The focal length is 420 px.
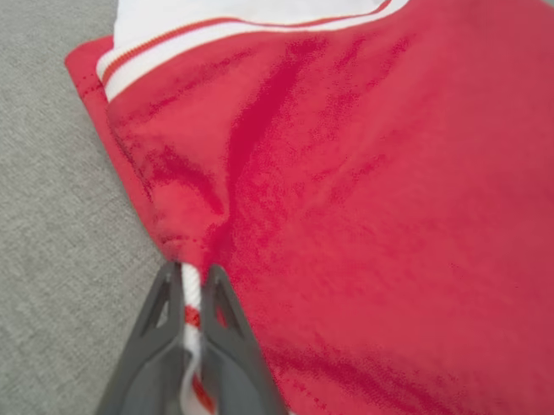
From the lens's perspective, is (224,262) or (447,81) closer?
(224,262)

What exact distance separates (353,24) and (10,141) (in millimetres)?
143

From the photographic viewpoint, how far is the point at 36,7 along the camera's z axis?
253 millimetres

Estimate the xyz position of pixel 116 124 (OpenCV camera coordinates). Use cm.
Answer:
(-5.1, -2.7, 13.0)

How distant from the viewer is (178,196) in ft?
0.381

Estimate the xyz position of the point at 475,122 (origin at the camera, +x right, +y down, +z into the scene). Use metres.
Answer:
(0.061, -0.026, 0.150)

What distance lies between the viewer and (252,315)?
102mm

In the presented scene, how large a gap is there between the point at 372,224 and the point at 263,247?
30 mm

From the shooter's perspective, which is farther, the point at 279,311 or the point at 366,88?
the point at 366,88

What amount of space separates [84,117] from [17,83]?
0.168ft

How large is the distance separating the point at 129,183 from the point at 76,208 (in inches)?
0.81

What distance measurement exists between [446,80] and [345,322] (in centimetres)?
10.2

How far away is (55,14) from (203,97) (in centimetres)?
18.0

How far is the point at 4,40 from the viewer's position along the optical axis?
21.5 cm

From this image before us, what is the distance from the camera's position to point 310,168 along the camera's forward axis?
13.7 centimetres

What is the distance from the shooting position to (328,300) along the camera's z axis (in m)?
0.106

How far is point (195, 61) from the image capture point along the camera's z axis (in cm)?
13.4

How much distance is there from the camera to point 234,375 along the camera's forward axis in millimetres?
69

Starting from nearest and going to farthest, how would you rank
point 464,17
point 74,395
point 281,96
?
point 74,395 → point 281,96 → point 464,17

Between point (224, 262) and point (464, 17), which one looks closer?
point (224, 262)

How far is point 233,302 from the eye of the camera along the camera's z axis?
0.087 m

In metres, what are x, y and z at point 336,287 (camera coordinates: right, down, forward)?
(0.014, 0.020, 0.109)

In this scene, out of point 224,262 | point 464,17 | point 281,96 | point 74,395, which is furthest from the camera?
point 464,17
